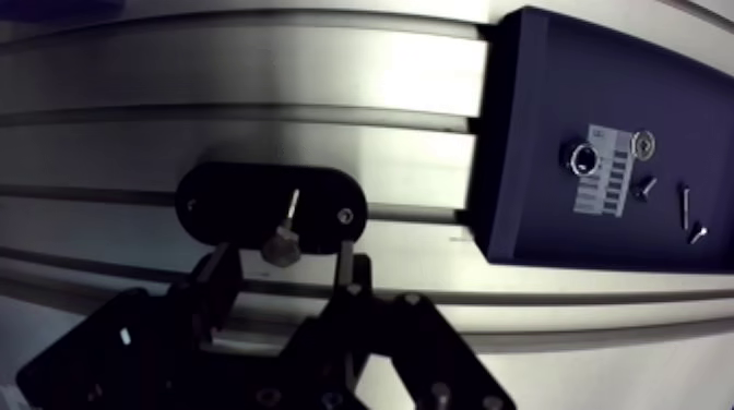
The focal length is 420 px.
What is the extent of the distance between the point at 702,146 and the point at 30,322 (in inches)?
19.36

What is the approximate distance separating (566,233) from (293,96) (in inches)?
6.59

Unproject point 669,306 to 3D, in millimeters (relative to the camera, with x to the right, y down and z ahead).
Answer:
(227, 67, 244)

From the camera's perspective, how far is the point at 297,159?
215mm

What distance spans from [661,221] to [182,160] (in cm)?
29.1

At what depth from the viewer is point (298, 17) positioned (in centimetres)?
19.7

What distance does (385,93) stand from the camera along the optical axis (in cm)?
20.3

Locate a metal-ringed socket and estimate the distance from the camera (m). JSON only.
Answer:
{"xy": [585, 159], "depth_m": 0.197}

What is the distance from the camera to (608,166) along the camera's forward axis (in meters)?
0.21

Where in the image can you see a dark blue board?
(545,131)

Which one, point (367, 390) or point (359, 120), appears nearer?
point (359, 120)

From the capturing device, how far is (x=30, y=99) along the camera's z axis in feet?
0.65

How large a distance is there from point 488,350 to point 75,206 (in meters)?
0.28

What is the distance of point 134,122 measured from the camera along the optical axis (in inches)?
8.15

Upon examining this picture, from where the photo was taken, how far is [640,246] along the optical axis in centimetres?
22.1

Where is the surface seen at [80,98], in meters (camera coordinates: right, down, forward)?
(-0.169, -0.070, 0.201)

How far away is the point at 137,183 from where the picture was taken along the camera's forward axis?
21.7 centimetres

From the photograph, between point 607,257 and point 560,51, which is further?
point 607,257
